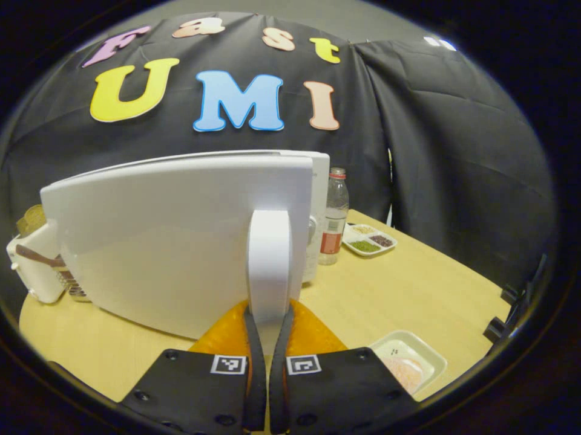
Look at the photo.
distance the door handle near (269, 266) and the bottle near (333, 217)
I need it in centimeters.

~29.8 centimeters

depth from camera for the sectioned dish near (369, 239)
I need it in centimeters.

~51.2 centimeters

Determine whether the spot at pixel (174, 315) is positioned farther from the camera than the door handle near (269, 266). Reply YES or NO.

YES

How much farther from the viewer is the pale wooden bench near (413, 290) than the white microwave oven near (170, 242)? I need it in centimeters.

~22.1 centimeters

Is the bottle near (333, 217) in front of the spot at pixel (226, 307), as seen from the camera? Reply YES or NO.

NO

